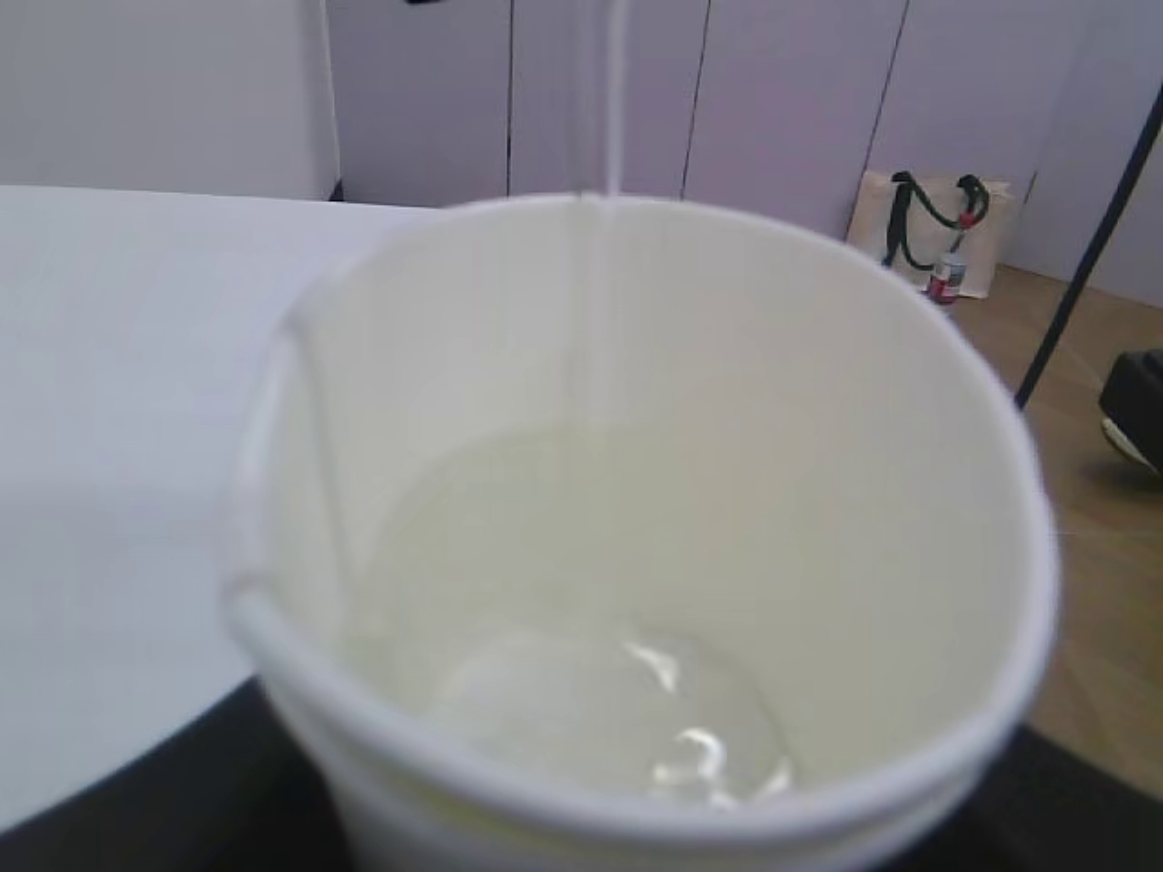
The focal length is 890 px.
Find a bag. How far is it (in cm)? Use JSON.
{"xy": [918, 235], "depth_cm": 181.6}
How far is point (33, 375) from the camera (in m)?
0.33
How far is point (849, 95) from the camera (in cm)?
163.8
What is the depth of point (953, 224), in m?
1.80
